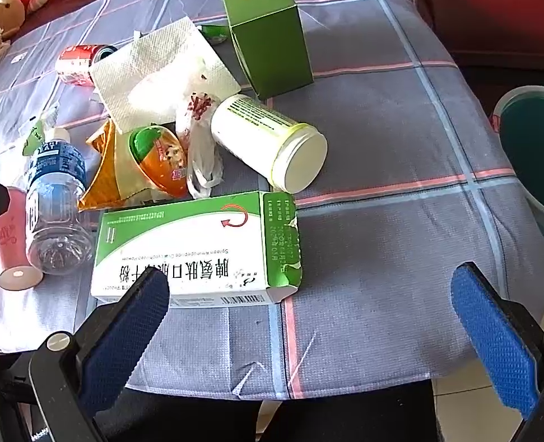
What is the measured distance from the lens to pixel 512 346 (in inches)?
2.54

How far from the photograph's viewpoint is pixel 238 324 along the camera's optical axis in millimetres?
248

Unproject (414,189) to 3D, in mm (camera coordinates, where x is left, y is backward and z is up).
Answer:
(-116, -265, 24)

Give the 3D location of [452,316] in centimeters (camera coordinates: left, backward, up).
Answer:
(-12.7, -21.8, -7.3)

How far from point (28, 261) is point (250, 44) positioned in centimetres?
29.0

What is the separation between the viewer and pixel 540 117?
1.242 feet

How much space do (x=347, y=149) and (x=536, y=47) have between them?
22.09 inches

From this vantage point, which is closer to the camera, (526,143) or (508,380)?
(508,380)

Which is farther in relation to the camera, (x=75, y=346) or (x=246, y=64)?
(x=246, y=64)

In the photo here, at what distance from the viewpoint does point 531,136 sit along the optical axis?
411 mm

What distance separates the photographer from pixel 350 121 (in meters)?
0.30

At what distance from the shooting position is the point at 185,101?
291 mm

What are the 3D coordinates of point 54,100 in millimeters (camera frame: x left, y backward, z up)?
(339, -426, 167)

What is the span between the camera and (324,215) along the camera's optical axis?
0.27m

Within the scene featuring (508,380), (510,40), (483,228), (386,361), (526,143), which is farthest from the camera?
(510,40)

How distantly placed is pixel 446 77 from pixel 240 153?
0.24 metres

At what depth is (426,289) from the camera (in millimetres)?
230

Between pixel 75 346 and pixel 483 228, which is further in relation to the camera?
pixel 483 228

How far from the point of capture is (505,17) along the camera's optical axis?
46.6 centimetres

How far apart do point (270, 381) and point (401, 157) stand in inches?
8.30

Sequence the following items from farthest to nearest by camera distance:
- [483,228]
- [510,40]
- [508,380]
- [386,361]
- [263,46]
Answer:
1. [510,40]
2. [263,46]
3. [483,228]
4. [386,361]
5. [508,380]

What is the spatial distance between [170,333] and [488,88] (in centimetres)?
75.7

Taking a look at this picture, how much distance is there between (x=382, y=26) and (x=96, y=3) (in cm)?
62.0
